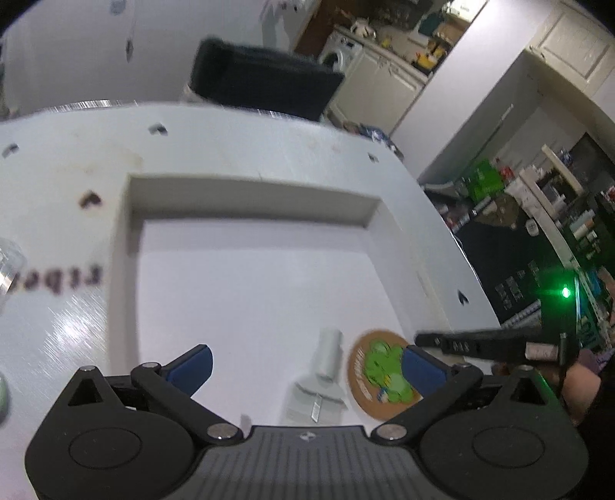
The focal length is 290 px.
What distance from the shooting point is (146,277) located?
0.745ft

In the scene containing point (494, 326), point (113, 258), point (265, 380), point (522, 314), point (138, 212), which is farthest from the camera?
point (522, 314)

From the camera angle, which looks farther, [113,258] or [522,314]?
[522,314]

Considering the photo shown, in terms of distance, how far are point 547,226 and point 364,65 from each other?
1875 millimetres

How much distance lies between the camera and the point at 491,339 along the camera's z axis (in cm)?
19.5

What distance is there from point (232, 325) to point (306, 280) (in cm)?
9.6

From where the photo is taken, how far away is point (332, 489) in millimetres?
43

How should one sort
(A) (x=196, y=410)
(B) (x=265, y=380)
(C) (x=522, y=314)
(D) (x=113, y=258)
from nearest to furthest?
1. (A) (x=196, y=410)
2. (D) (x=113, y=258)
3. (B) (x=265, y=380)
4. (C) (x=522, y=314)

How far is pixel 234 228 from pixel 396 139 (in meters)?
1.82

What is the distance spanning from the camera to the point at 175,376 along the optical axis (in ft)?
0.32

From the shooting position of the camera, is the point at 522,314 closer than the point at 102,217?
No

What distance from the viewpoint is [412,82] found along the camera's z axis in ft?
4.95

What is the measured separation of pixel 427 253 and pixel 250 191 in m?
0.30

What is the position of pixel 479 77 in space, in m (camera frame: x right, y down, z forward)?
(0.969, -1.139, 1.079)

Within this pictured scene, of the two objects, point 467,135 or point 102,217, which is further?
point 467,135

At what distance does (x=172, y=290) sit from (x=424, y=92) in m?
1.92

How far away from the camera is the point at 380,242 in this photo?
1.220ft

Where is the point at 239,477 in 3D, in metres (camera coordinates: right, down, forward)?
(-0.013, 0.038, 0.045)

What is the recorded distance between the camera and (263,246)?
0.30 meters

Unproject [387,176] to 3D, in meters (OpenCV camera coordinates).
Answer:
(0.159, -0.206, 0.526)

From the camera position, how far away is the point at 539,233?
3.466ft

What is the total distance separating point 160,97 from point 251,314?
100.8 cm

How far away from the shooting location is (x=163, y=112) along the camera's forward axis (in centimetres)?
36.8
